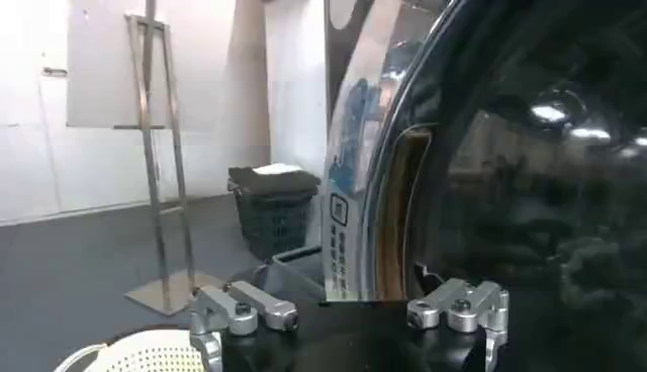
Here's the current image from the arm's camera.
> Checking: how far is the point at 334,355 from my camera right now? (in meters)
0.118 m, roughly.
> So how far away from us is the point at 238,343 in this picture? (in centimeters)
I'd say 12.5 cm.
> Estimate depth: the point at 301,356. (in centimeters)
Close to 11.7 cm.
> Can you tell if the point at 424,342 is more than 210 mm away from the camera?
No
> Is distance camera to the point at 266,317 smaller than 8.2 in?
Yes
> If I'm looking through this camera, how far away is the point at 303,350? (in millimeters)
It's 120 mm away.
